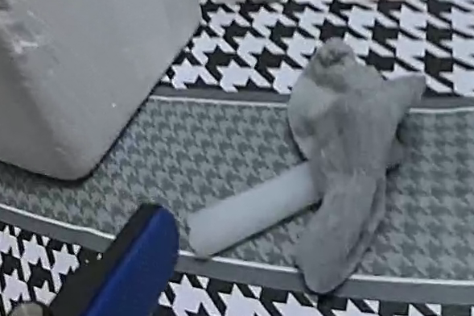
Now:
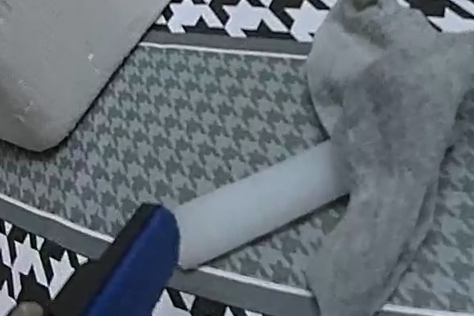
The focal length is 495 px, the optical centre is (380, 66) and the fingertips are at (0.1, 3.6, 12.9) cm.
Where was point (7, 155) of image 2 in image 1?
[39, 185]
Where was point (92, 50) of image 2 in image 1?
[115, 100]
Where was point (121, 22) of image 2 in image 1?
[137, 77]
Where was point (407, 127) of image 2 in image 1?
[361, 141]
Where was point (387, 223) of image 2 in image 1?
[350, 206]
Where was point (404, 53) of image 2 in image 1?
[358, 92]
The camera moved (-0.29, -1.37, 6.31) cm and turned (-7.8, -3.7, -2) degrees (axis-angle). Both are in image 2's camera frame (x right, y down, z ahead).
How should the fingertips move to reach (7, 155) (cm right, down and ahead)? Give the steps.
Same point in image 1: (39, 185)
Lens distortion: too large to triangulate
Depth by eye ~ 18.7 cm
Right of the camera ~ -18.2 cm
Down from the camera ~ 4.3 cm
From the fingertips = (right, down, depth) - fingertips = (-18.2, 4.3, 18.7) - (0.1, 3.6, 12.9) = (-18.3, 0.7, 5.8) cm
Between the fingers? no
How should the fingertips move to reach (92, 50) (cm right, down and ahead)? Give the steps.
Same point in image 1: (115, 100)
Lens distortion: significant, but it mostly cancels in the depth
With the camera's turn undone = (115, 100) rotated by (7.8, 3.7, 2) degrees = (155, 24)
Disparity in x = 155 - 92 = 63 px
Pixels from centre = 155 - 380 = -225 px
Depth = (focal length * move right - pixels from centre * move ahead) / disparity = (495 * (-0.29) - (-225) * 6.31) / 63 = (-143.55 - (-1419.75)) / 63 = 1276.2 / 63 = 20.3 cm
Right of the camera ~ -13.5 cm
Down from the camera ~ -0.8 cm
From the fingertips = (right, down, depth) - fingertips = (-13.5, -0.8, 20.3) - (0.1, 3.6, 12.9) = (-13.6, -4.4, 7.4) cm
Between the fingers? no
